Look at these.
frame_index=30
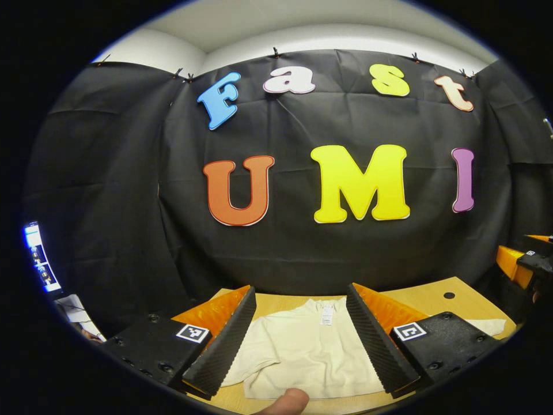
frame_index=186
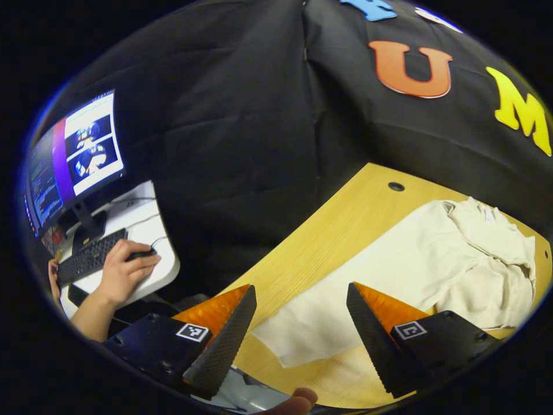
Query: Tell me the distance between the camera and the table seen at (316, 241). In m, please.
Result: 0.316
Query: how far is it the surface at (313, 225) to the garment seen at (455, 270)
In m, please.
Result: 0.297
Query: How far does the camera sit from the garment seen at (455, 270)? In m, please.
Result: 0.178
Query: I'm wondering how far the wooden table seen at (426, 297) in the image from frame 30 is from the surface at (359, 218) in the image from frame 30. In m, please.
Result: 0.464
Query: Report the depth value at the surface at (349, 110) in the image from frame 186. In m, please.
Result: 0.570
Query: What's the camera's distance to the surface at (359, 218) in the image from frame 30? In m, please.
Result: 0.548
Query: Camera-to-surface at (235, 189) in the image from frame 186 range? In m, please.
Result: 0.736
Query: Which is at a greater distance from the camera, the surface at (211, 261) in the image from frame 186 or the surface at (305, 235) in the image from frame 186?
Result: surface at (211, 261) in the image from frame 186
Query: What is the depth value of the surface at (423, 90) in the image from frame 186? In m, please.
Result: 0.329
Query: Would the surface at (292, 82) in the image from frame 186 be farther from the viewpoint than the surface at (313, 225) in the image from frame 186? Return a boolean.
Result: True
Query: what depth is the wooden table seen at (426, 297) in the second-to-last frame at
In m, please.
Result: 0.442
